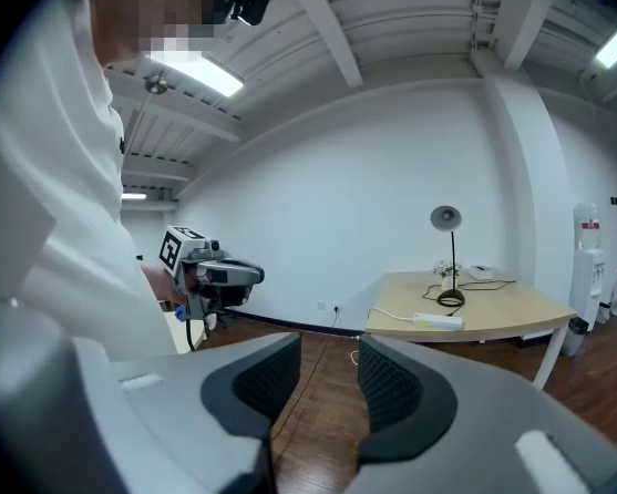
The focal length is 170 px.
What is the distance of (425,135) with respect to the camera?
43.47 inches

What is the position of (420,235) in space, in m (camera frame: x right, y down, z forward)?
(0.963, -0.108, 1.254)

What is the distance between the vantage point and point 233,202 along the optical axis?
8.164ft

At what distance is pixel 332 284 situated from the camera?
173.8 cm

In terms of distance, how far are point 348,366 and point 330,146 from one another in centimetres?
213.2

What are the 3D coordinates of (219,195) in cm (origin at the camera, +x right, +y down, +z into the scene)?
(-152.2, -87.8, 267.0)

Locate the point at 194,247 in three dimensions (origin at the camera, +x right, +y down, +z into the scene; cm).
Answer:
(-19.5, 0.0, 26.1)

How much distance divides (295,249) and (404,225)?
3.965ft

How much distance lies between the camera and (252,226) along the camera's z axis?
230.2cm

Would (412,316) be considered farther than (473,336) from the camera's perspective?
Yes

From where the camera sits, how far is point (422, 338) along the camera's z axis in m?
0.50

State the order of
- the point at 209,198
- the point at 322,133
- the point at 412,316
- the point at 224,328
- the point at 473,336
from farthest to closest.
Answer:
the point at 209,198, the point at 224,328, the point at 322,133, the point at 412,316, the point at 473,336

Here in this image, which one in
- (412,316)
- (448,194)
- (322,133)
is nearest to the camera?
(412,316)

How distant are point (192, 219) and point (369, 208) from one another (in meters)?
3.63

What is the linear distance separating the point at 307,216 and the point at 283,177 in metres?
0.60

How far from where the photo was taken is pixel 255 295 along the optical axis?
239.3cm

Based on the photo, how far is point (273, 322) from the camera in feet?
7.41

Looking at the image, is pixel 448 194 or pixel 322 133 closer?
pixel 448 194

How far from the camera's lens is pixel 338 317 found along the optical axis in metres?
1.74

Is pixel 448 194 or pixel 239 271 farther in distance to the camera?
pixel 448 194

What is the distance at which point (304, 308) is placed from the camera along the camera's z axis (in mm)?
1961

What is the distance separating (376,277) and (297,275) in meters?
0.91

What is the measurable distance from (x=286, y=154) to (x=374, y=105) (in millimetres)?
1130
